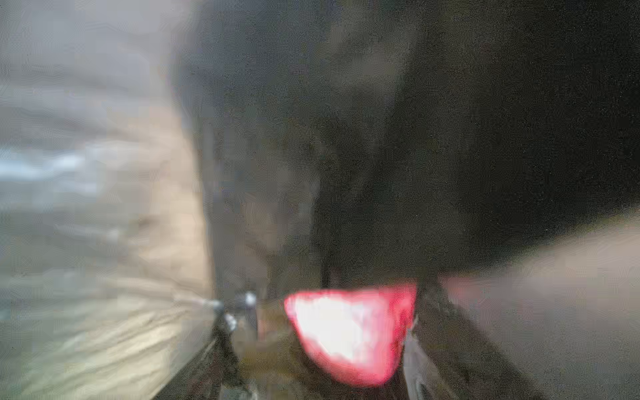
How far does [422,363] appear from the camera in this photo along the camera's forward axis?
77mm

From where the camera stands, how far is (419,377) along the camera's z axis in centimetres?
7.9

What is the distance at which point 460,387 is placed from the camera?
0.064 m

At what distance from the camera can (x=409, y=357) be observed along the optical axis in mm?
87

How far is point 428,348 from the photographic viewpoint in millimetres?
80

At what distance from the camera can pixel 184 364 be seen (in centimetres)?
13.7

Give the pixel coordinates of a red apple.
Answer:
(346, 332)
